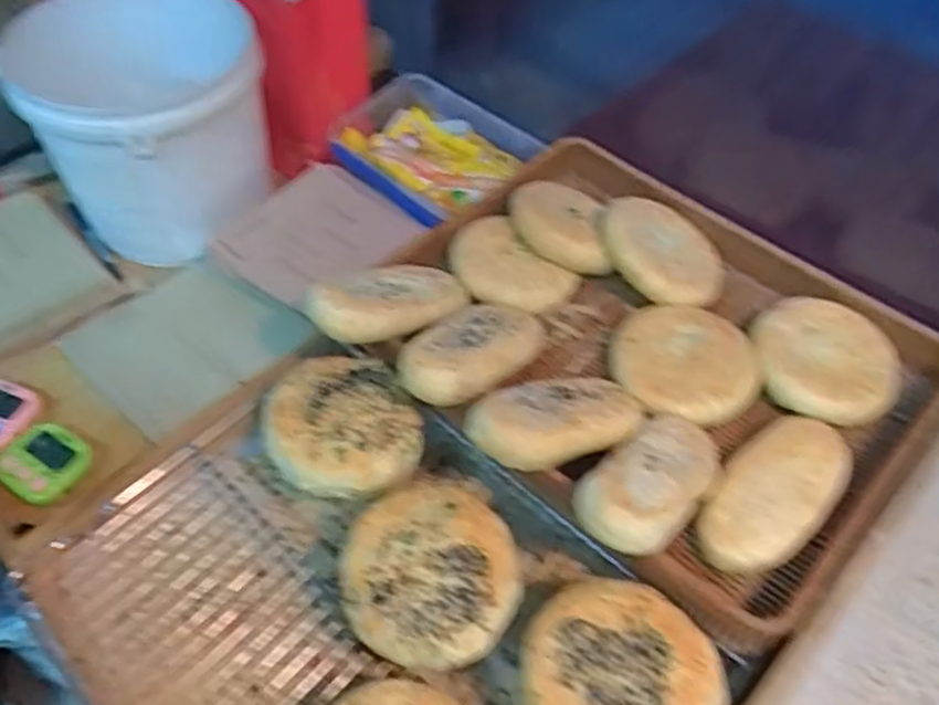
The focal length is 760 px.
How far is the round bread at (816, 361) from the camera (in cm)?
59.8
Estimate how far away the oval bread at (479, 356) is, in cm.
56.6
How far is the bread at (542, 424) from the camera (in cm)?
52.4
